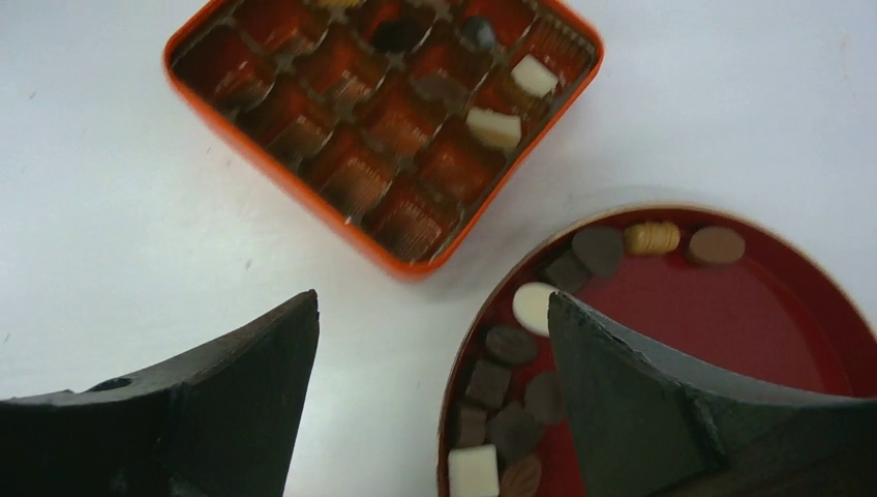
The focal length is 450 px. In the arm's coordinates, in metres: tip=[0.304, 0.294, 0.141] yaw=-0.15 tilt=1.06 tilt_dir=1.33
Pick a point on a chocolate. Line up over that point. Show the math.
Chocolate: at (516, 432)
Spot straight below the gripper: (402, 312)
Error right in the image ≈ 0.064 m
Error up in the image ≈ -0.068 m
Image right, in the arm's axes = (cos(yaw), sin(yaw)) = (cos(-0.15), sin(-0.15)) = (0.989, -0.149)
Image up, in the arm's axes = (-sin(yaw), cos(yaw)) = (0.149, 0.989)
Move = error right × image right + error up × image up = 0.064 × (0.989, -0.149) + (-0.068) × (0.149, 0.989) = (0.053, -0.077) m
New position = tip + move = (0.304, 0.294) + (0.053, -0.077) = (0.357, 0.217) m
Length of the move = √(0.053² + (-0.077)²) = 0.093 m
Already lined up (within 0.02 m)? 0.093 ≥ 0.02, so no
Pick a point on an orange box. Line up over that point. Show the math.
Orange box: at (339, 90)
Spot straight below the gripper: (402, 312)
Error right in the image ≈ -0.042 m
Error up in the image ≈ 0.136 m
Image right, in the arm's axes = (cos(yaw), sin(yaw)) = (cos(-0.15), sin(-0.15)) = (0.989, -0.149)
Image up, in the arm's axes = (-sin(yaw), cos(yaw)) = (0.149, 0.989)
Move = error right × image right + error up × image up = -0.042 × (0.989, -0.149) + 0.136 × (0.149, 0.989) = (-0.021, 0.141) m
New position = tip + move = (0.304, 0.294) + (-0.021, 0.141) = (0.283, 0.435) m
Length of the move = √((-0.021)² + 0.141²) = 0.143 m
Already lined up (within 0.02 m)? 0.143 ≥ 0.02, so no
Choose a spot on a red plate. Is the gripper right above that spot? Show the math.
Red plate: at (759, 316)
Spot straight below the gripper: (402, 312)
Error right in the image ≈ 0.244 m
Error up in the image ≈ -0.004 m
Image right, in the arm's axes = (cos(yaw), sin(yaw)) = (cos(-0.15), sin(-0.15)) = (0.989, -0.149)
Image up, in the arm's axes = (-sin(yaw), cos(yaw)) = (0.149, 0.989)
Move = error right × image right + error up × image up = 0.244 × (0.989, -0.149) + (-0.004) × (0.149, 0.989) = (0.241, -0.040) m
New position = tip + move = (0.304, 0.294) + (0.241, -0.040) = (0.545, 0.254) m
Length of the move = √(0.241² + (-0.040)²) = 0.244 m
Lined up (within 0.02 m)? 0.244 ≥ 0.02, so no
